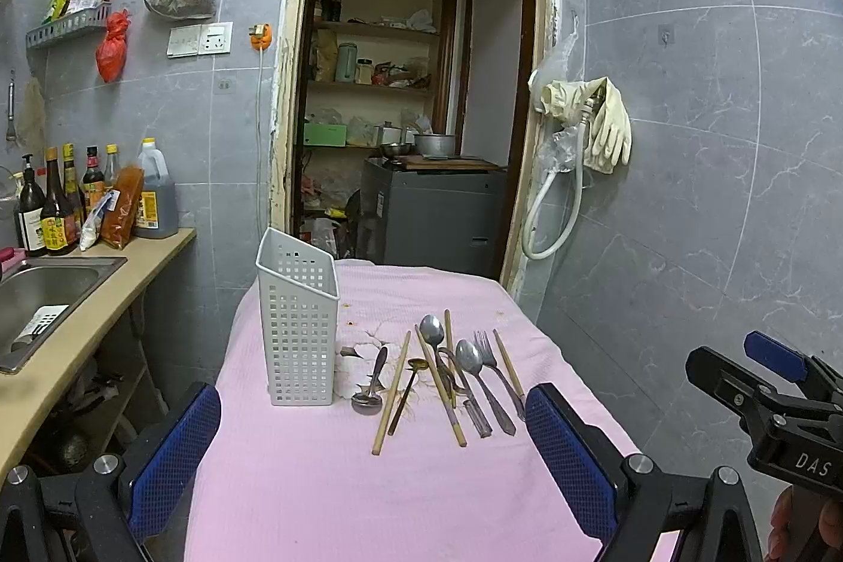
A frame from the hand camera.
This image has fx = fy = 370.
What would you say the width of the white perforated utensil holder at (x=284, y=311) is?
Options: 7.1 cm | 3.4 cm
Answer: 7.1 cm
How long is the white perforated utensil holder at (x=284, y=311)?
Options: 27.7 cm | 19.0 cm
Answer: 19.0 cm
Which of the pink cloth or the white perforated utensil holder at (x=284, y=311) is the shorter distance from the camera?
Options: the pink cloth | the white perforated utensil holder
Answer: the pink cloth
